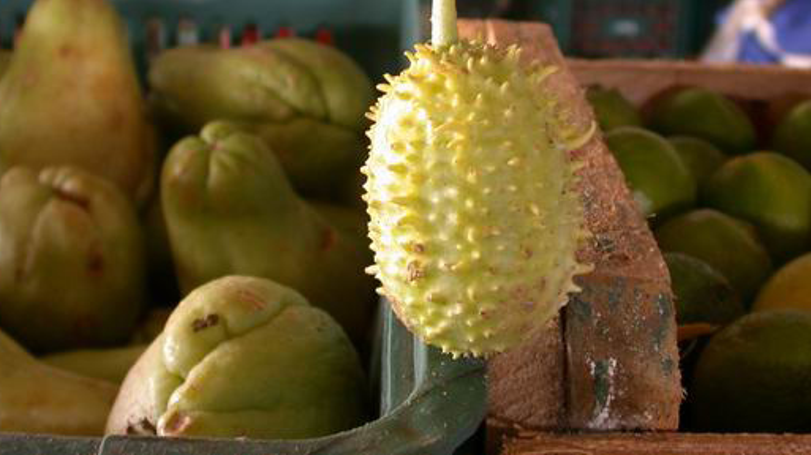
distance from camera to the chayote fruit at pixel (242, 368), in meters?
0.494 m
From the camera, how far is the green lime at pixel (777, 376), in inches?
20.5 in
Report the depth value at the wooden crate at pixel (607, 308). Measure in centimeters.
45.9 cm
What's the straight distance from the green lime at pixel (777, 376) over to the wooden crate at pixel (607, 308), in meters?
0.089 m
